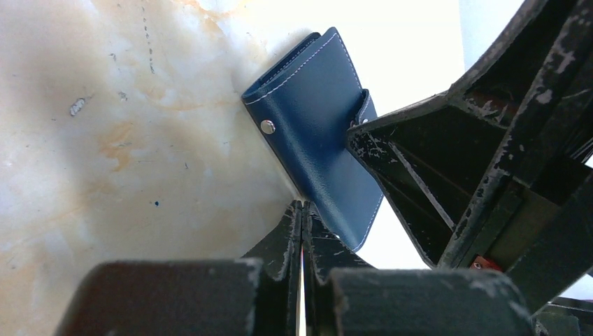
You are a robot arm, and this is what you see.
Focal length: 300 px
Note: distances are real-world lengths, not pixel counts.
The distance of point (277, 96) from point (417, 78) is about 8.8 inches.
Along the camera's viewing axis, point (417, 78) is 12.0 inches out.
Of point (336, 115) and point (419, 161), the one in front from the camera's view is point (419, 161).
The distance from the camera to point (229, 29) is 5.0 inches.
